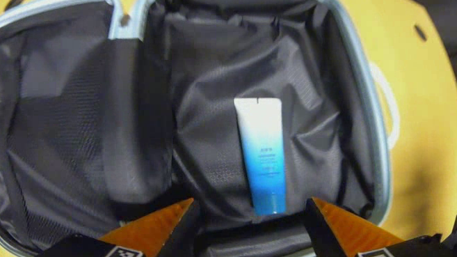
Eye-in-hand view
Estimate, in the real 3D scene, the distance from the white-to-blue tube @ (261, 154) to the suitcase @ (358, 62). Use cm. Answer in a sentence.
distance from the white-to-blue tube to the suitcase is roughly 13.8 centimetres
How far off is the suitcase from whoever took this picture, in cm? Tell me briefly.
The depth of the suitcase is 19.5 centimetres.
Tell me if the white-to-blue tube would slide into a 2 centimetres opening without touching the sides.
nope
